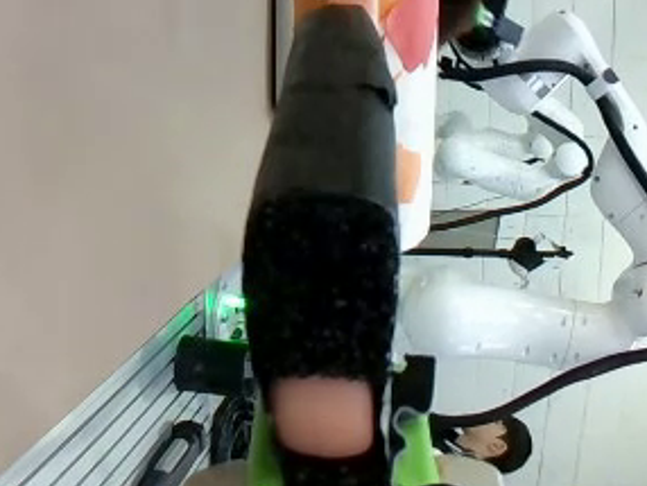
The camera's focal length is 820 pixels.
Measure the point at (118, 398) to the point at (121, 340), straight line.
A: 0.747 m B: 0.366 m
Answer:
B: 0.366 m
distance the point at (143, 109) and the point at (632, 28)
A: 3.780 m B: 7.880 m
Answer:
A: 3.780 m
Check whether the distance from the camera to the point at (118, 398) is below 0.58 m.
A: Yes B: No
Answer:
B: No
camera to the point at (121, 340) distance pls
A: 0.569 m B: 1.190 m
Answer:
A: 0.569 m
